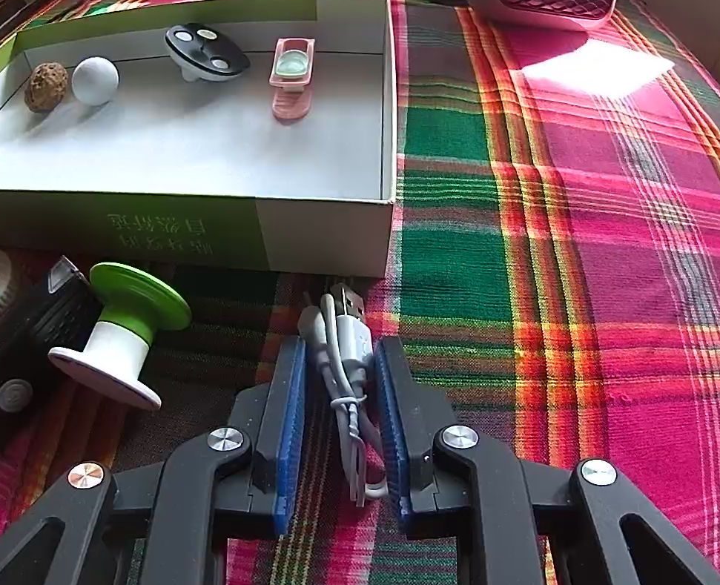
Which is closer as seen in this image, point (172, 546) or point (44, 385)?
point (172, 546)

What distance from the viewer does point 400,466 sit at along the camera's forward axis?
0.244 feet

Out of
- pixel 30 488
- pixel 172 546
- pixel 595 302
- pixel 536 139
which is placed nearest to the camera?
pixel 172 546

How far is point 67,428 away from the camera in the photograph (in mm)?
115

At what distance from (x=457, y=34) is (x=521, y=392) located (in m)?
0.23

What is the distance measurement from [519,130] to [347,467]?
0.537ft

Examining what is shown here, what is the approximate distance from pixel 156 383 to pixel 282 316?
45 mm

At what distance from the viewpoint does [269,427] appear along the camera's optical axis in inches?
3.24

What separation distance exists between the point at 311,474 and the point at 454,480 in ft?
0.17

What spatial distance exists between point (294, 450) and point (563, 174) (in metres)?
0.16

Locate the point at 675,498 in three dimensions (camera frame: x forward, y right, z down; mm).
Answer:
(107, 98, 68)

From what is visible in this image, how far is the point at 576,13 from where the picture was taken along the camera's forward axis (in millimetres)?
240

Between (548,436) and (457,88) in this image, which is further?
(457,88)

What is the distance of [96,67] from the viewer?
183 millimetres

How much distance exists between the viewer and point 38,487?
10.4 cm

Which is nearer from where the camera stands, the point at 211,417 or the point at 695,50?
the point at 211,417

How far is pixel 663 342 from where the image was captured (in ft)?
0.45

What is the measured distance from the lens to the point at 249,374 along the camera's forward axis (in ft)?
0.43

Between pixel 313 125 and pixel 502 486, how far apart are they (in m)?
0.17

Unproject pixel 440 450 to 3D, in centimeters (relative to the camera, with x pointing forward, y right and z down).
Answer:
(7.8, 1.5, 2.9)

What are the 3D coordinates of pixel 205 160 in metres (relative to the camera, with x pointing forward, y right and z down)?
(0.177, -0.064, -0.054)

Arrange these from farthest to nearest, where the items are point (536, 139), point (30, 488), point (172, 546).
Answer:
point (536, 139) → point (30, 488) → point (172, 546)

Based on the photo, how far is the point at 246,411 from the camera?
0.290ft
